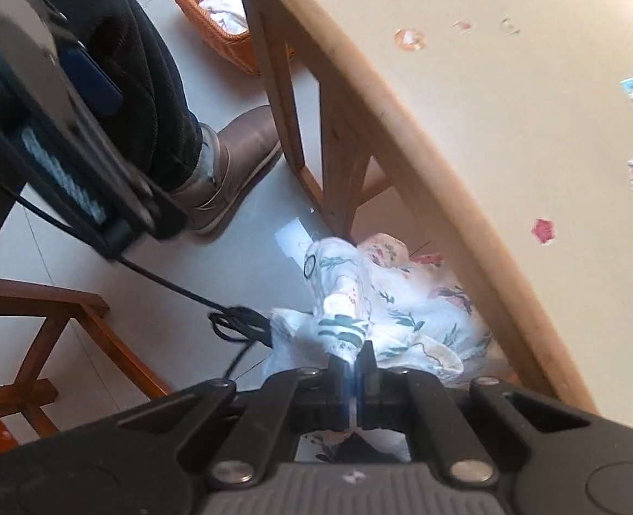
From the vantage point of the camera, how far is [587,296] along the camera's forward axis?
20.6cm

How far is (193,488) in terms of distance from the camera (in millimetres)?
51

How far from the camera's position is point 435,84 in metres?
0.226

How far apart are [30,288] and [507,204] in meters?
0.542

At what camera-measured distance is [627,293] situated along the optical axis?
206mm

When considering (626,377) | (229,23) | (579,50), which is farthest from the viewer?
(229,23)

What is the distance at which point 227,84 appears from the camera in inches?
27.73

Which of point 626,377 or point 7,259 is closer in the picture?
point 626,377

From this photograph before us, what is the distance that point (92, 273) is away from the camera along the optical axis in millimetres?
648

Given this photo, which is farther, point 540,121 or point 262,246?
point 262,246

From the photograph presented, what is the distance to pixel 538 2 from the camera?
0.236 meters

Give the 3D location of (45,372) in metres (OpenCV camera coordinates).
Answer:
(-0.520, 0.215, 0.624)

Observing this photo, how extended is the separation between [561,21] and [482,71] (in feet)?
0.341

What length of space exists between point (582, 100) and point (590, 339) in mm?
163

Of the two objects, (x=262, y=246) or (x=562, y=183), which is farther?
(x=262, y=246)

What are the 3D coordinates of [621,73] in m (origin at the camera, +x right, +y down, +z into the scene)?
(0.235, -0.145, 0.227)

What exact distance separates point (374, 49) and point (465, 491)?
245 mm

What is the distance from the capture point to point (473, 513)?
0.044 meters

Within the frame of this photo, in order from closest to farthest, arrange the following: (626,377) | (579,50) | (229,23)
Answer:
1. (626,377)
2. (579,50)
3. (229,23)

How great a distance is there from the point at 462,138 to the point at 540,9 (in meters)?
0.149

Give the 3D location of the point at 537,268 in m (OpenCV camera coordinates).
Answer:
(0.126, 0.007, 0.209)

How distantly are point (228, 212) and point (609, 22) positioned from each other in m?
0.595

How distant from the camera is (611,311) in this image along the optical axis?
205 mm
